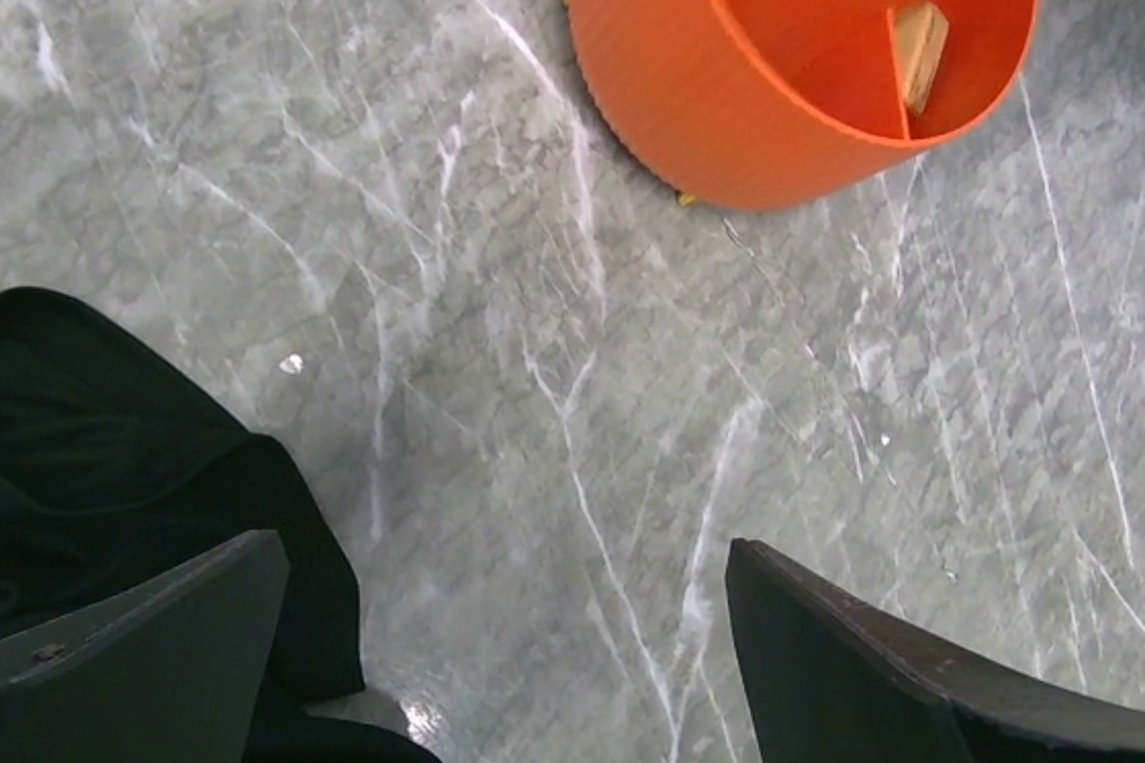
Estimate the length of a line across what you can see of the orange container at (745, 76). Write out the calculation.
Real size ~ 14.2 cm
Edges: (589, 86), (1009, 86)
Size in the image = 1009 - 589 = 420 px
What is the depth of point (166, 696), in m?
0.103
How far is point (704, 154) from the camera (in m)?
0.276
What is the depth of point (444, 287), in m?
0.293
